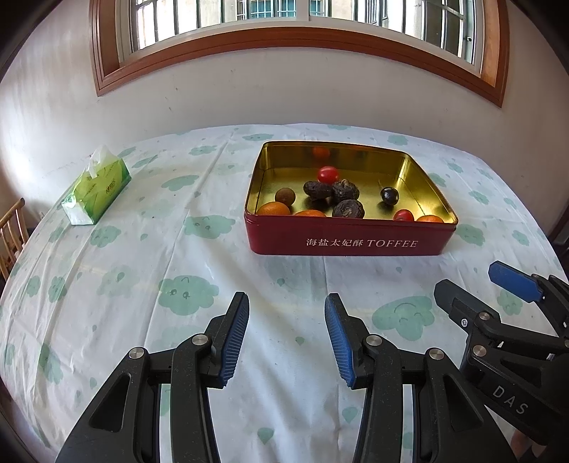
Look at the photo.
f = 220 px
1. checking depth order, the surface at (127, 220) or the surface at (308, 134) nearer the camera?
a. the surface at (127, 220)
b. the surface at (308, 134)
a
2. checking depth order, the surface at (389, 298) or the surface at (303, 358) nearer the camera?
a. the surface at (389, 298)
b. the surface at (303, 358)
b
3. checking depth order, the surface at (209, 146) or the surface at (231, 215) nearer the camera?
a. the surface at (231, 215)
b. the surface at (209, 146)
a
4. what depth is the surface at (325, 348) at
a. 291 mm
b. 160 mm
b
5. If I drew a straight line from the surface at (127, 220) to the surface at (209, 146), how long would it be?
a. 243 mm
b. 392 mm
a
